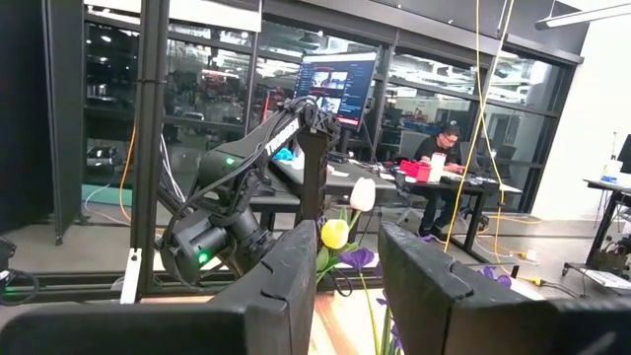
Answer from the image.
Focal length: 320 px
depth from camera for the surface at (177, 55)
I need it in m. No need to be exact.
Somewhere near 3.4 metres.
Say the depth of the surface at (216, 211). I need it in m. No need to be exact.
Approximately 0.4 metres.
camera to the surface at (319, 15) distance pls
I need it in m. No need to be exact.
About 3.6 metres.
